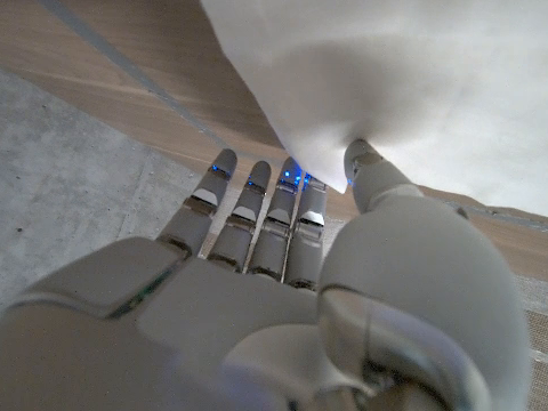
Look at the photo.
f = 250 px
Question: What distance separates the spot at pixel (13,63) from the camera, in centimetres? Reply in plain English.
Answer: From where the picture was taken, the spot at pixel (13,63) is about 25 centimetres away.

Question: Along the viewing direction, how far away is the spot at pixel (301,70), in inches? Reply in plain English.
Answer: The distance between the lens and the spot at pixel (301,70) is 4 inches.

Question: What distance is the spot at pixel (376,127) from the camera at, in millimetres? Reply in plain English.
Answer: The z-distance from the camera to the spot at pixel (376,127) is 116 millimetres.

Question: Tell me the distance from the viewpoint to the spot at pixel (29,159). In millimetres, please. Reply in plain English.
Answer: Seen from the camera, the spot at pixel (29,159) lies at a depth of 318 millimetres.

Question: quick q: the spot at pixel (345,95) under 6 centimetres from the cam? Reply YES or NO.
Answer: NO

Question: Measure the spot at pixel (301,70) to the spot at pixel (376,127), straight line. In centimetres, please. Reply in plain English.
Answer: The spot at pixel (301,70) and the spot at pixel (376,127) sit about 4 centimetres from each other.

